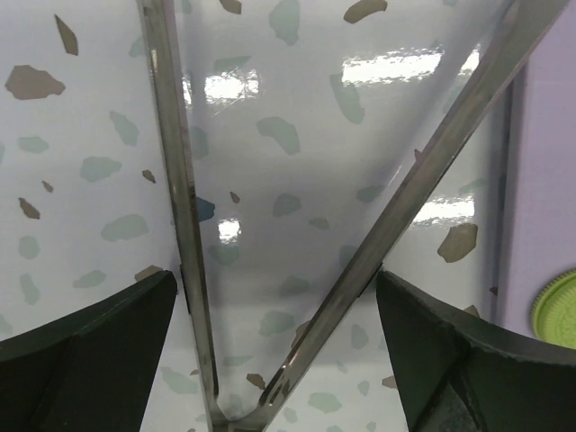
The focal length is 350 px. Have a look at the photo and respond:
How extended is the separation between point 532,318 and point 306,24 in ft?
0.496

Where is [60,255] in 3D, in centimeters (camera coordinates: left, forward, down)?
(10.1, 15.1, 1.6)

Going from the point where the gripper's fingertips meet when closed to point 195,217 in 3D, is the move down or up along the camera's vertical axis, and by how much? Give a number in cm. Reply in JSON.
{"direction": "up", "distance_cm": 2.5}

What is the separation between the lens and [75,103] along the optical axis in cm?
12.7

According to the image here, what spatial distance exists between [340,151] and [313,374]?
11.0cm

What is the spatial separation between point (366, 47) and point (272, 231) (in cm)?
7.7

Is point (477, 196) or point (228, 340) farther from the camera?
point (228, 340)

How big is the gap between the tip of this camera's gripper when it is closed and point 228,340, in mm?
44

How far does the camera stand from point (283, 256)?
0.148 meters

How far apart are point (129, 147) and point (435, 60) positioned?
11.5 cm

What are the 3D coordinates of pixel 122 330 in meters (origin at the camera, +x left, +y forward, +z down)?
(0.049, 0.101, 0.032)

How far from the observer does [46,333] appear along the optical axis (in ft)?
0.267

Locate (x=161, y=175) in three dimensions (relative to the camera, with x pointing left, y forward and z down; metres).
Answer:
(0.052, 0.137, -0.017)

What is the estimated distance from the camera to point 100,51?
0.121 m

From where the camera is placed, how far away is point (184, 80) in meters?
0.124

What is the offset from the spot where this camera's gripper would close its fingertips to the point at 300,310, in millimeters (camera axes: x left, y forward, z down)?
(-11, 10, 17)

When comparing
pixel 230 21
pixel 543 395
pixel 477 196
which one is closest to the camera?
pixel 543 395

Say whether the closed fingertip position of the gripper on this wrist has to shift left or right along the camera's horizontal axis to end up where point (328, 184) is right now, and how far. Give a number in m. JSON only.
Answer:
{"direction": "right", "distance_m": 0.022}

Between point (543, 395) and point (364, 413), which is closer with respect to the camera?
point (543, 395)

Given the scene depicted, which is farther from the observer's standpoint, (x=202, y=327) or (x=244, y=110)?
(x=202, y=327)

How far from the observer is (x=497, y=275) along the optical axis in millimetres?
149

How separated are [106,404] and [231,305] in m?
0.070

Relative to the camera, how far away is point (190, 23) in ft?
0.384

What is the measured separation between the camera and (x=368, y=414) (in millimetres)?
181

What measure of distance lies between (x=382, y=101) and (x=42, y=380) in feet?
0.404

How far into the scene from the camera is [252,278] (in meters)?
0.153

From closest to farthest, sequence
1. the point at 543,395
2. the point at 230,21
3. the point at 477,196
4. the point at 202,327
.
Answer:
the point at 543,395 → the point at 230,21 → the point at 477,196 → the point at 202,327
